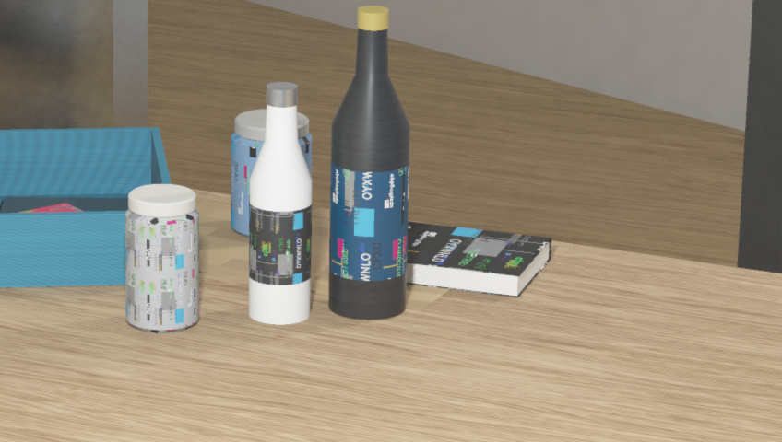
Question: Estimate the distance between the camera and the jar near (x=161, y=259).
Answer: 9.9 ft

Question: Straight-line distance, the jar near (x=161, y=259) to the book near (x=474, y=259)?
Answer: 1.2 ft

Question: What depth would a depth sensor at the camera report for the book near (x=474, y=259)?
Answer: 10.5 ft

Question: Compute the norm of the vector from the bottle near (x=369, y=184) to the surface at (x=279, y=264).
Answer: 0.4 ft

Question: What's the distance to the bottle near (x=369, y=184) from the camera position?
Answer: 10.0 ft

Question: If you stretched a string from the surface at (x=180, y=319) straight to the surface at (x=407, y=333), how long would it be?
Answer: 0.7 ft

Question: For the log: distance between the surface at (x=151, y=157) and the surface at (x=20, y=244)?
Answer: 1.1 ft

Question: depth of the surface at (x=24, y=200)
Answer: 11.1 ft

